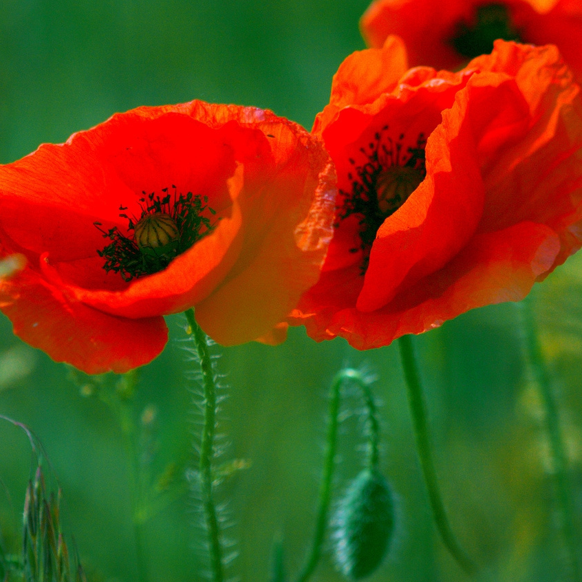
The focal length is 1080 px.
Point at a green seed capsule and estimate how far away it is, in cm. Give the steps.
Location: (363, 524)
Endpoints: (353, 580), (373, 469)
Span in the image = √((373 − 353)² + (580 − 469)²) = 113 px
Actual span ≈ 2.3 cm
Distance from the camera = focal length × actual span / span in the image = 1080 × 2.3 / 113 = 22.0 cm
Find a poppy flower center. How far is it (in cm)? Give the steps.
Location: (382, 184)
Endpoints: (352, 251), (402, 133)
Span in the image = √((402 − 352)² + (251 − 133)²) = 128 px
Actual span ≈ 2.6 cm
Distance from the camera = focal length × actual span / span in the image = 1080 × 2.6 / 128 = 21.9 cm
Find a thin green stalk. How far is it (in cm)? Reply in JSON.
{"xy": [561, 488], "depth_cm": 23.8}
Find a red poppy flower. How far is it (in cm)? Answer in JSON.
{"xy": [155, 232], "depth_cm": 19.4}
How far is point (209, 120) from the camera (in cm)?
18.9
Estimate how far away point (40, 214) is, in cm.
19.5
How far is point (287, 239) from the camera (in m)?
0.175
